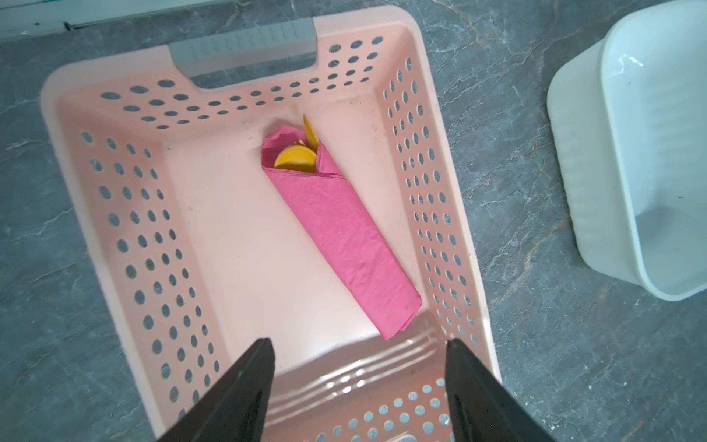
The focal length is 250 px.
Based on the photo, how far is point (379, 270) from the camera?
0.722 feet

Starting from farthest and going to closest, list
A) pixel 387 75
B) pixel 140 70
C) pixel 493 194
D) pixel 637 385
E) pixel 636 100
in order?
pixel 637 385 → pixel 636 100 → pixel 493 194 → pixel 387 75 → pixel 140 70

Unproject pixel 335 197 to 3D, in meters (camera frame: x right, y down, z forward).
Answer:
(-0.019, -0.012, 0.207)

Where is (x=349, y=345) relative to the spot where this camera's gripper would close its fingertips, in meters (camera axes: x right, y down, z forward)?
(-0.007, 0.067, 0.142)

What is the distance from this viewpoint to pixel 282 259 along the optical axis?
22.3 cm

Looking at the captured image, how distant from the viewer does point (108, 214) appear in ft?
0.451

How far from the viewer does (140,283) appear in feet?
0.482

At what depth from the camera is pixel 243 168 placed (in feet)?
0.702

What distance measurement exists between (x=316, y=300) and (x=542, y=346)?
0.864 feet

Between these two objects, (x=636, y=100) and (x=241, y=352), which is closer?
(x=241, y=352)

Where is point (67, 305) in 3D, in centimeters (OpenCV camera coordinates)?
(-23.4, 6.9, 19.9)

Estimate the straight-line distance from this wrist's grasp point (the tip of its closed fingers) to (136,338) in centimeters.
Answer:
12.7

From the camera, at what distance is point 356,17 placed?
5.85 inches

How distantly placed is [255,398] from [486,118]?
0.940ft

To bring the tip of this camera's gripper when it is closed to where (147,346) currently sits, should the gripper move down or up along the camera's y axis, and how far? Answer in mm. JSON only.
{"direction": "down", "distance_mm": 19}

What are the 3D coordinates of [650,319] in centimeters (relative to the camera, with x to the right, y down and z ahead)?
(36.5, 12.4, 30.8)

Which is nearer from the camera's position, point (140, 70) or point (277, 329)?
point (140, 70)

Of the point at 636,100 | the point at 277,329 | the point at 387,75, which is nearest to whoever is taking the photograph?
the point at 387,75

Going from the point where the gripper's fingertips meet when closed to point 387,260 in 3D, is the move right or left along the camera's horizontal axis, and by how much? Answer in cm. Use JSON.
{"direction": "right", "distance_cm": 2.7}

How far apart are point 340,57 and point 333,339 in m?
0.221

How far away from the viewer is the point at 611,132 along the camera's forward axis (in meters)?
0.208

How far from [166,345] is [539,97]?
38.8 centimetres

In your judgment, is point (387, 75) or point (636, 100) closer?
point (387, 75)

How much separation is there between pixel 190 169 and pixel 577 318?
1.414ft

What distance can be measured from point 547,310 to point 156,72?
1.300 feet

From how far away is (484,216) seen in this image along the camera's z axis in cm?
26.3

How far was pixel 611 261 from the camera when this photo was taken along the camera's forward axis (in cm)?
24.6
